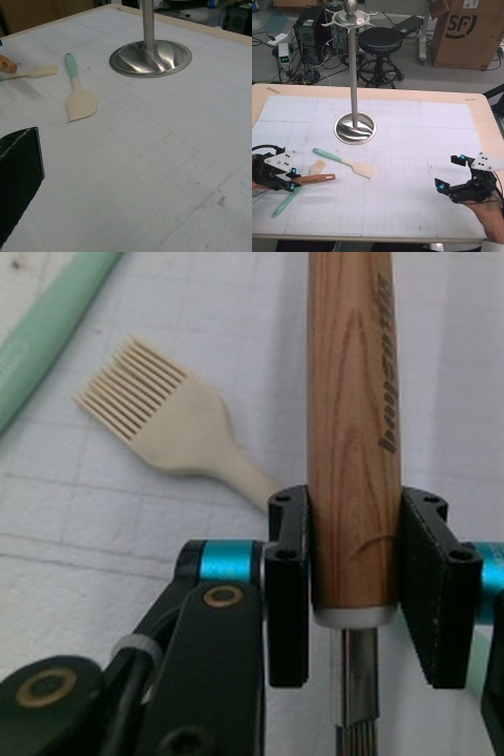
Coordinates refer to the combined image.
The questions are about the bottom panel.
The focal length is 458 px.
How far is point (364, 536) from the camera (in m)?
0.090
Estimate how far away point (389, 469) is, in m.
0.093
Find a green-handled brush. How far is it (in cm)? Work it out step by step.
Position in the image: (30, 357)
Edge pixels: (8, 338), (49, 368)
Apparent size = √((49 − 8)² + (368 − 338)²) = 51 px
Real size ≈ 1.7 cm
Distance = focal length × real size ÷ apparent size = 458 × 1.7 ÷ 51 = 15.3 cm
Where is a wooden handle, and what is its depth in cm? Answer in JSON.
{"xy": [353, 410], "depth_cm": 9.0}
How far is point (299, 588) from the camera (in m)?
0.076
